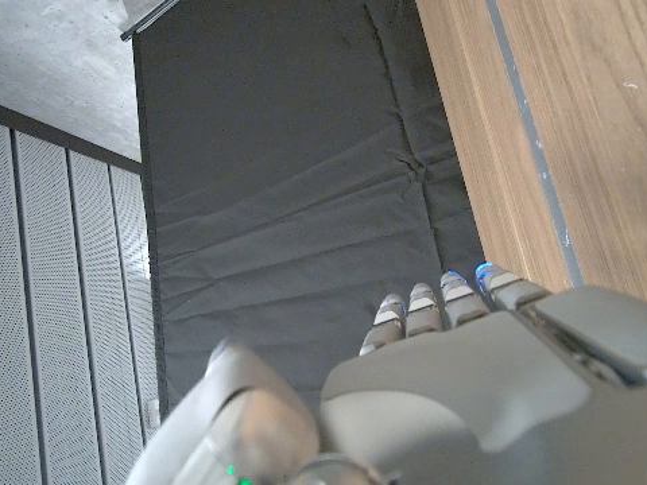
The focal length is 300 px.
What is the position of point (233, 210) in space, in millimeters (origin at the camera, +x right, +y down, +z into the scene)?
(-201, -64, 696)

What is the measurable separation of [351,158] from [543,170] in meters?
0.401

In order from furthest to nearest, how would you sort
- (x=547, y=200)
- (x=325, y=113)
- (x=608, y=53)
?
(x=325, y=113)
(x=547, y=200)
(x=608, y=53)

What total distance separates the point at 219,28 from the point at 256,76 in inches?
7.18

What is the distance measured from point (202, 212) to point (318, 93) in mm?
369

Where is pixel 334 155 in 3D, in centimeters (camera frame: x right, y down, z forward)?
(2.5, -15.8, 60.4)

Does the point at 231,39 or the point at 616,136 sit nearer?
the point at 616,136

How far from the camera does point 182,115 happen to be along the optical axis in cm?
80.9

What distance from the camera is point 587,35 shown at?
0.149 metres

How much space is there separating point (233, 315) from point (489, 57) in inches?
23.63

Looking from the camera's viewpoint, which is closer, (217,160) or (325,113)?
(325,113)

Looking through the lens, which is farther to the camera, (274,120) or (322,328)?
(274,120)

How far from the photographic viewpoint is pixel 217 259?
0.699 metres

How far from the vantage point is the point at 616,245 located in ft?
0.525

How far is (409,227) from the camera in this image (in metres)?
0.520

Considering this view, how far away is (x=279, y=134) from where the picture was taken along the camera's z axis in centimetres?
66.9

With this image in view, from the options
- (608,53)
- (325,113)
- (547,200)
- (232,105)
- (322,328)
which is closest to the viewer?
(608,53)

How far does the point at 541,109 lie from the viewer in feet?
0.666

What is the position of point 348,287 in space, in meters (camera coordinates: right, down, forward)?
(0.048, 0.079, 0.554)

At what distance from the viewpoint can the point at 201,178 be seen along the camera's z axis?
0.757 meters

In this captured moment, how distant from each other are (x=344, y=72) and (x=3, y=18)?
1.005m

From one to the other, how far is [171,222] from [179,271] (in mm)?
119

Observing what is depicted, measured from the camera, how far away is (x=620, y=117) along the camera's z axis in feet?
0.456
